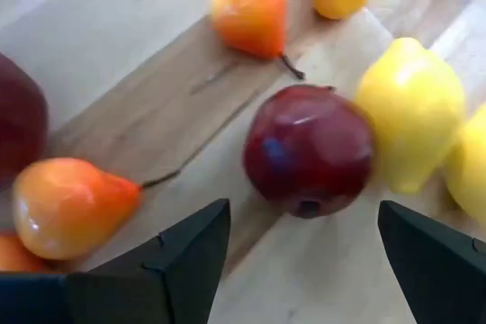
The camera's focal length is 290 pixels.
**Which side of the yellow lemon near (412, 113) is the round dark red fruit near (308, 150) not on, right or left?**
Right.

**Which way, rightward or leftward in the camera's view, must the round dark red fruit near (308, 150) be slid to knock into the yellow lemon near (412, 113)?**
Rightward.

